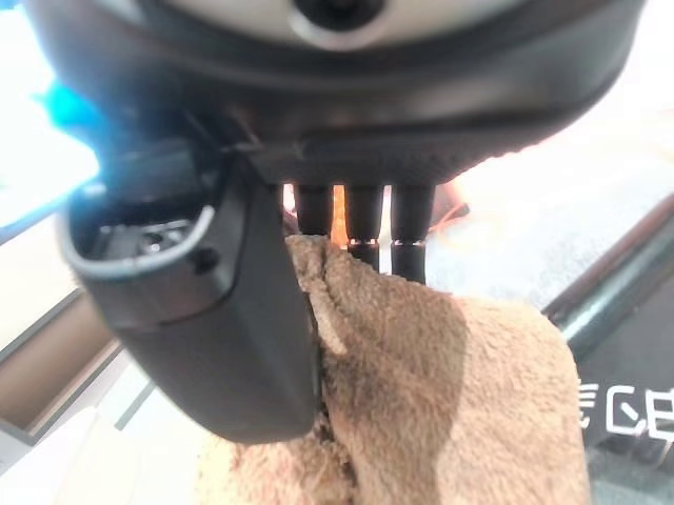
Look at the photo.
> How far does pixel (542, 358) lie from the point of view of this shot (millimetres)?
84 mm
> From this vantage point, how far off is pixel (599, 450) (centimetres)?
14.3 cm
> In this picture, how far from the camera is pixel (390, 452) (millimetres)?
79 mm
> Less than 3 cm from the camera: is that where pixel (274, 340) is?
no
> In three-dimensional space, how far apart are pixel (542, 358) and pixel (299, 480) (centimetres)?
7.2 cm
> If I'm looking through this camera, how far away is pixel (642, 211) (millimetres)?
234 mm
